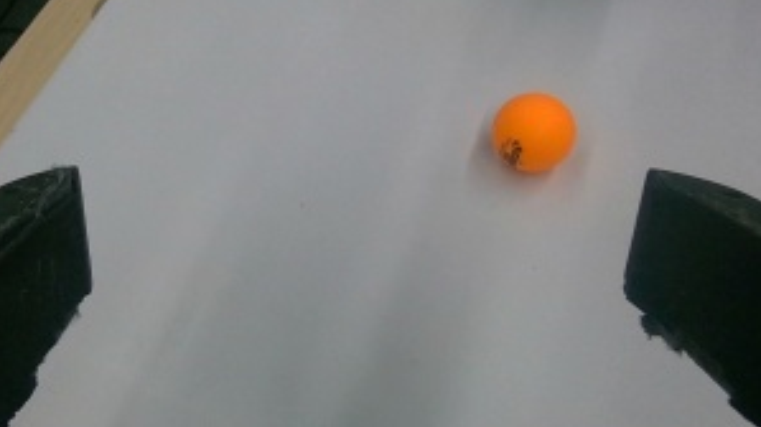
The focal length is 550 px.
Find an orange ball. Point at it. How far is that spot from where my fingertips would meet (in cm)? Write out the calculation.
Where the fingertips would meet: pixel (355, 186), depth ≈ 11.4 cm
Orange ball: pixel (535, 128), depth ≈ 26.6 cm
Ahead = object depth - fingertip depth = 26.6 - 11.4 = 15.2 cm
Right of the fingertips ≈ 10.0 cm
Down from the fingertips ≈ -1.8 cm
Total distance = √(ahead² + right² + down²) = √(15.2² + 10.0² + (-1.8)²) = 18.3 cm
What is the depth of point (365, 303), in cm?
27.9
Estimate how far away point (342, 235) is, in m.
0.303
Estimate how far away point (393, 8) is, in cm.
38.1
